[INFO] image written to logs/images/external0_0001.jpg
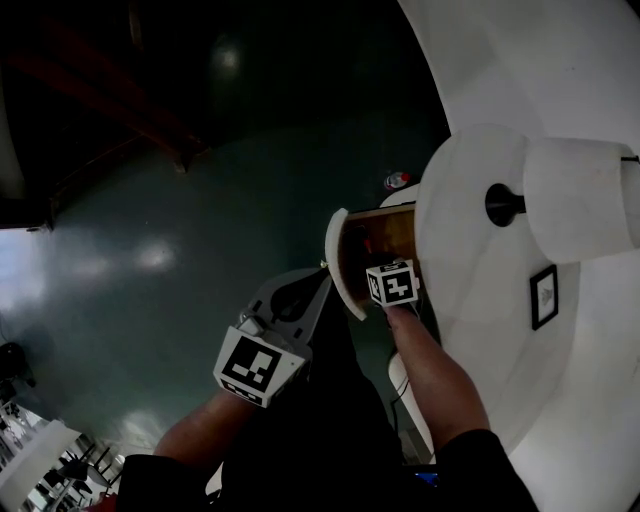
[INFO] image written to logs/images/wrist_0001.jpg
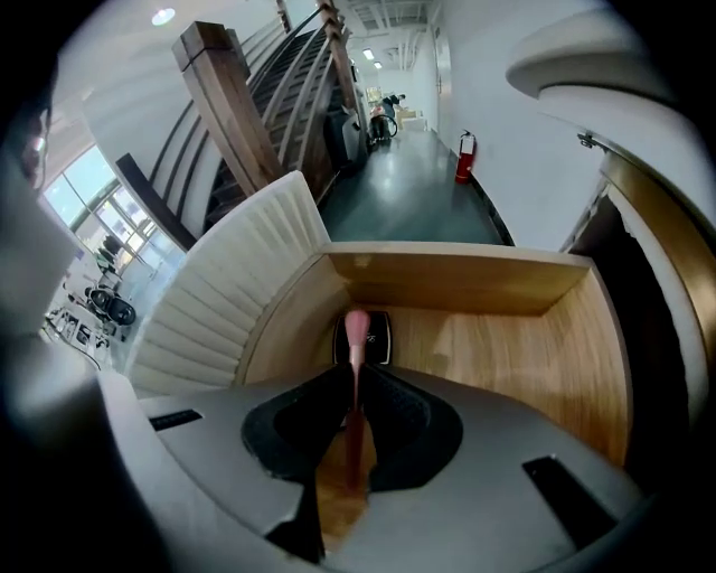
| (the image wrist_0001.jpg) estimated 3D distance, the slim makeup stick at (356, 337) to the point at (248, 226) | 11.2 cm |
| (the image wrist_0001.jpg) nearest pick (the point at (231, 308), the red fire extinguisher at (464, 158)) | The point at (231, 308) |
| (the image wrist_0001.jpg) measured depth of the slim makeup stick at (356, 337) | 11.7 cm |
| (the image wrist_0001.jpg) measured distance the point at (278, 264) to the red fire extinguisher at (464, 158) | 175.0 cm |
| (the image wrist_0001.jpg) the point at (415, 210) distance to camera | 118.9 cm |
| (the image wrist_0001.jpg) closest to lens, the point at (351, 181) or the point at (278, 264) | The point at (278, 264) |
